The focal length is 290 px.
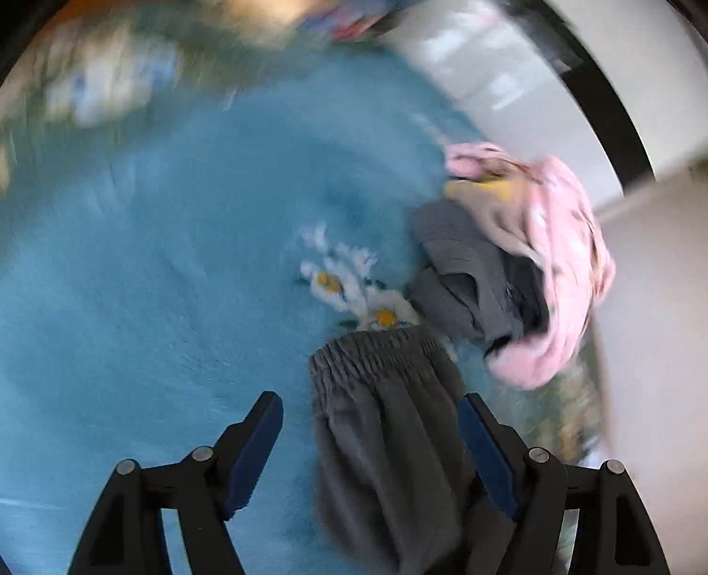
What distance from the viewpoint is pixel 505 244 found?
1.000ft

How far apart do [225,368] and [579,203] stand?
497 millimetres

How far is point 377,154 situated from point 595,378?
3.869 feet

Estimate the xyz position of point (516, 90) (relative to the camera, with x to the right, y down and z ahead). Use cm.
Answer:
(79.9, -103.1, 105.7)

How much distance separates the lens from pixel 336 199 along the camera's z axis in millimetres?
321

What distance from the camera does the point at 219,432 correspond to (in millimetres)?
161

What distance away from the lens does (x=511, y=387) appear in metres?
0.384

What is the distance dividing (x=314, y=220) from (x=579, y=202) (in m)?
0.392

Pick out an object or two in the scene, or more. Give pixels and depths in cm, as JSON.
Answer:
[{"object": "blue blanket", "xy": [150, 269], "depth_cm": 17.6}]

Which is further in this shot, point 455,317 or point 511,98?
point 511,98

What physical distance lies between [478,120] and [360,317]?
1.505m

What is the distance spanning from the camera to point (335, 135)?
14.83 inches

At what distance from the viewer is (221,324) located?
19.5 cm

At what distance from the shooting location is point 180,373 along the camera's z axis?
163mm

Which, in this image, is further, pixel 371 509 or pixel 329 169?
pixel 329 169

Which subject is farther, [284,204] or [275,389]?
[284,204]

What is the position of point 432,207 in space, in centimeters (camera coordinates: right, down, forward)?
(10.1, -10.6, 35.9)

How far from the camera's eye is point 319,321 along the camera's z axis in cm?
24.3
